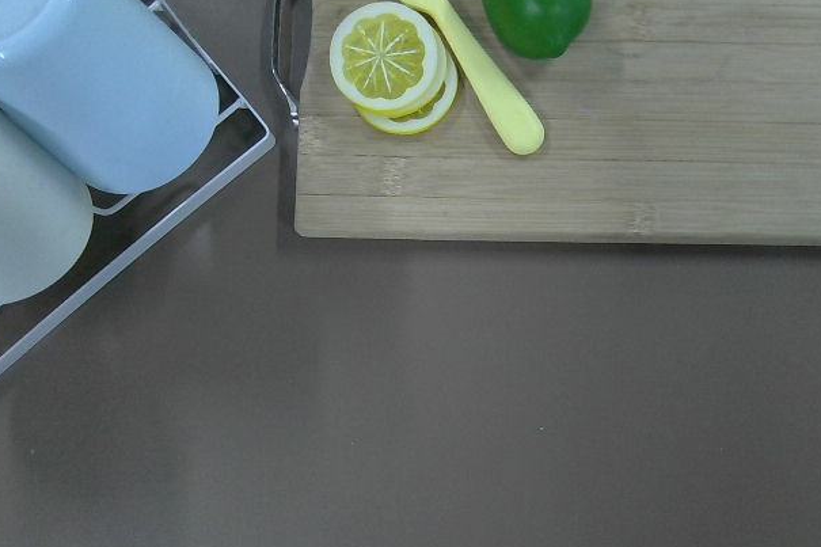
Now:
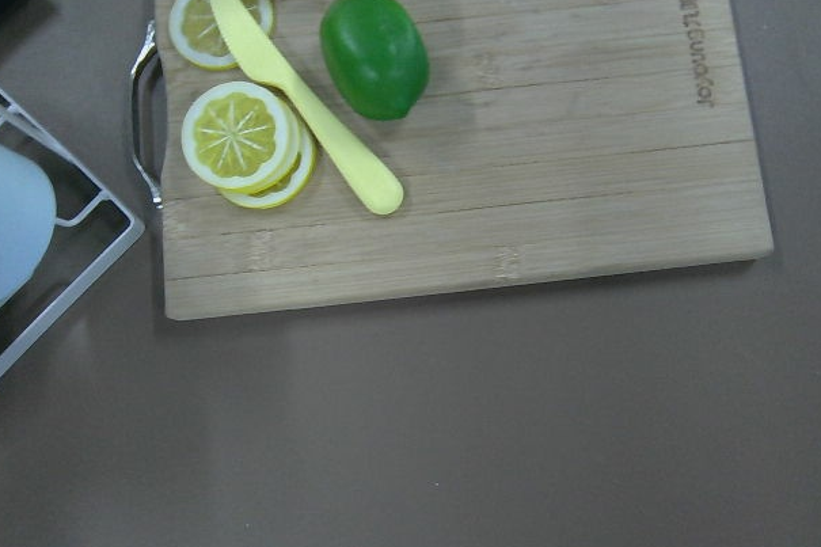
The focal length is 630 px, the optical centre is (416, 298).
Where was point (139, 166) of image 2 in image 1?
[277, 78]
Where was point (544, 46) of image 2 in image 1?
[701, 4]
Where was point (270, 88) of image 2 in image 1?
[421, 13]
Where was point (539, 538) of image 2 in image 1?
[635, 492]
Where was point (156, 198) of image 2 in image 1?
[293, 112]
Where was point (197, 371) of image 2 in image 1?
[315, 289]
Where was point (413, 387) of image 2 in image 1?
[526, 331]
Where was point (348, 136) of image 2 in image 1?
[495, 71]
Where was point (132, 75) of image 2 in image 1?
out of view
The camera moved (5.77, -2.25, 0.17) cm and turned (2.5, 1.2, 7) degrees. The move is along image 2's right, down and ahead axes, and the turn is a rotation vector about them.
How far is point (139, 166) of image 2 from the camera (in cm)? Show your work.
In image 1: (277, 78)
Lens distortion: small
Without the rotation = (277, 78) rotated by (-2.5, -1.2, -7) degrees = (241, 126)
Parallax in x = 241 − 139 = 102 px
Pixels from centre = 241 − 416 = -175 px
Depth = (focal length × move right − pixels from centre × move ahead) ÷ parallax = (630 × 5.77 − (-175) × 0.17) ÷ 102 = (3635.1 − (-29.75)) ÷ 102 = 3664.85 ÷ 102 = 35.9 cm
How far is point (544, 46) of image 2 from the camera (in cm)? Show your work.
In image 1: (701, 4)
Lens distortion: small
Without the rotation = (701, 4) rotated by (-2.5, -1.2, -7) degrees = (645, 9)
Parallax in x = 645 − 544 = 101 px
Pixels from centre = 645 − 416 = 229 px
Depth = (focal length × move right − pixels from centre × move ahead) ÷ parallax = (630 × 5.77 − 229 × 0.17) ÷ 101 = (3635.1 − 38.93) ÷ 101 = 3596.17 ÷ 101 = 35.6 cm
